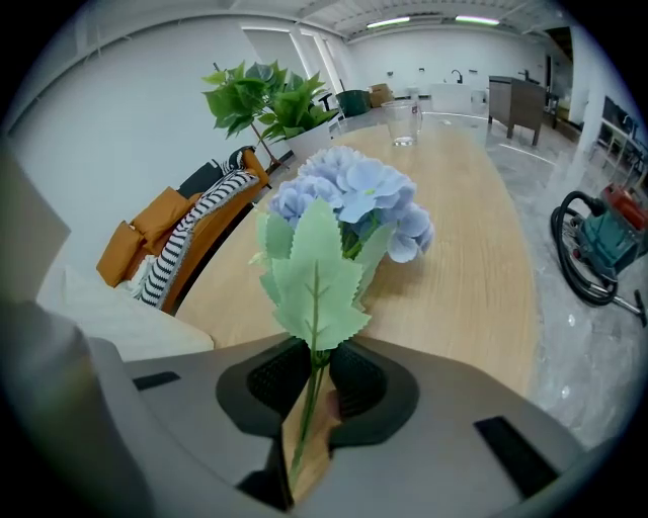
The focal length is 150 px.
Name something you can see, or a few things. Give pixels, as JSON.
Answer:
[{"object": "potted plant", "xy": [269, 96]}, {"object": "flowers", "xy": [349, 197]}, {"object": "glass", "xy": [402, 121]}]

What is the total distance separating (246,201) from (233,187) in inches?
6.99

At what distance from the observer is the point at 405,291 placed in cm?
13.0

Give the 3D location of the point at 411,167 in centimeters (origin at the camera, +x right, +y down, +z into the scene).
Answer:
(16.1, -16.3, 23.2)

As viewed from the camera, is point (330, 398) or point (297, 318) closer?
point (297, 318)

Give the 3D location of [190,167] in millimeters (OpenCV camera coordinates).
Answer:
(-1448, -985, 1226)

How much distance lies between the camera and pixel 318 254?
81mm

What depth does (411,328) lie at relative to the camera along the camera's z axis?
11.1 centimetres

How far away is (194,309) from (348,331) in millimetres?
296

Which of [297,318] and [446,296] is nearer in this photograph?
[297,318]

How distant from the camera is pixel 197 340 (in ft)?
0.499

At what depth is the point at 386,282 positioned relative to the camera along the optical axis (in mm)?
142

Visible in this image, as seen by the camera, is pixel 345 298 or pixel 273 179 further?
pixel 273 179

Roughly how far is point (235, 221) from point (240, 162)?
1.940ft

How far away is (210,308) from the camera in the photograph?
0.215 metres

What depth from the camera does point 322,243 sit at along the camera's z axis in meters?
0.079

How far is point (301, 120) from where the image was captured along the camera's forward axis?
243mm

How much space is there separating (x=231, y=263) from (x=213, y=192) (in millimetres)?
1343
